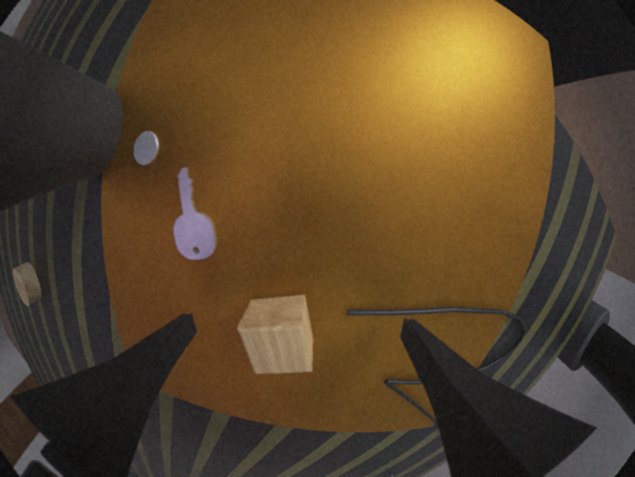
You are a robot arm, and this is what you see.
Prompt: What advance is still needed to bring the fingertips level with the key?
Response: 12 millimeters

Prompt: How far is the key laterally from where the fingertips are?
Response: 50 millimeters left

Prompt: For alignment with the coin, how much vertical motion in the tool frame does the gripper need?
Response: 90 millimeters up

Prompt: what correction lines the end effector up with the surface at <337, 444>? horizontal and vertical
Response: 30 millimeters right and 157 millimeters down

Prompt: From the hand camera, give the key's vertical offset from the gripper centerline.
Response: 49 millimeters up

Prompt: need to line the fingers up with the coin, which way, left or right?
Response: left

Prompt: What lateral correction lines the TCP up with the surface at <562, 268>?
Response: 210 millimeters right

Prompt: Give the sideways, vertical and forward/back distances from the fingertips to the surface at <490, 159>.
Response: 104 millimeters right, 85 millimeters up and 15 millimeters forward

